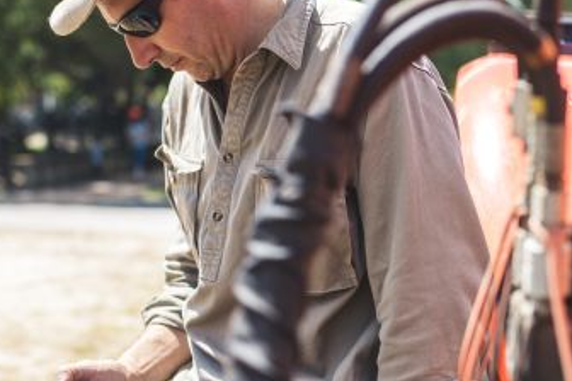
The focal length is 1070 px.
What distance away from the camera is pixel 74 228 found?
1192 centimetres

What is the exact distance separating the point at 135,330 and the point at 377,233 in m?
4.72

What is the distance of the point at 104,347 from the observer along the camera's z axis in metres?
5.91

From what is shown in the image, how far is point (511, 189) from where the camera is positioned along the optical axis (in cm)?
215

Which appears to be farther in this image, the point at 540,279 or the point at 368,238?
the point at 368,238

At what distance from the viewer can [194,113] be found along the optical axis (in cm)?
236

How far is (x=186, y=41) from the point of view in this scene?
2.11 metres

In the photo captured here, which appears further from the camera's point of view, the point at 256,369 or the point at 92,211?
the point at 92,211

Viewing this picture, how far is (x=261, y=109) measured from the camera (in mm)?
2113

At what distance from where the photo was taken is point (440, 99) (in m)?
1.97

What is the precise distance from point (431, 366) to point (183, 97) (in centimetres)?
96

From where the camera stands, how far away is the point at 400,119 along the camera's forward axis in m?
1.87

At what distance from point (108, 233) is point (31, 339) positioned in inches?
209

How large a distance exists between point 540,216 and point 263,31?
1.12 meters

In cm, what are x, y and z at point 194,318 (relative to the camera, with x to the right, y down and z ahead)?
(-18, 26, 218)

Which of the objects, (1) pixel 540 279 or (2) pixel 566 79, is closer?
(1) pixel 540 279

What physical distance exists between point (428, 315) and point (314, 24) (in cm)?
67

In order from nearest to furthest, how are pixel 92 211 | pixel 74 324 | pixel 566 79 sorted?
pixel 566 79, pixel 74 324, pixel 92 211

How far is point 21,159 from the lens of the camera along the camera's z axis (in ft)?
75.3

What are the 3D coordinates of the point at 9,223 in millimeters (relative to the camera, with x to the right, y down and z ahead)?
(-3159, 387, 12477)

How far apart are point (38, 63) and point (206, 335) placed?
21639mm

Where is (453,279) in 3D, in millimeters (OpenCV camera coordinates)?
(289, 154, 1833)

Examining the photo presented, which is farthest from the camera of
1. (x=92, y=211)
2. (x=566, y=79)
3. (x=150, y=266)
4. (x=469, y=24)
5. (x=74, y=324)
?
(x=92, y=211)
